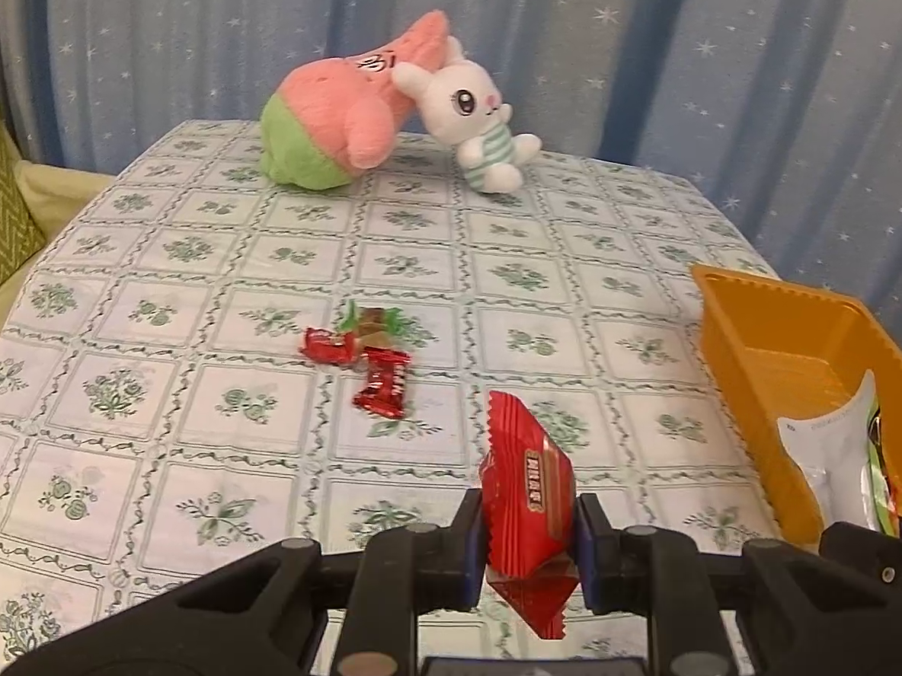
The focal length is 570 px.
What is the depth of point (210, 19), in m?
0.719
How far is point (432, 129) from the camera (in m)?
0.548
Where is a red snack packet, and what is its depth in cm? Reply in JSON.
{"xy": [526, 474], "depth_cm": 13.0}
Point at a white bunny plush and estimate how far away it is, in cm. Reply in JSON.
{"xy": [463, 110], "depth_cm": 54.2}
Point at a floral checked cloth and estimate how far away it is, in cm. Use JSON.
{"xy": [145, 425], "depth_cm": 28.8}
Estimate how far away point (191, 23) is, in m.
0.728
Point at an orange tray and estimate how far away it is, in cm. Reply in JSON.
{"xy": [785, 350], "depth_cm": 51.2}
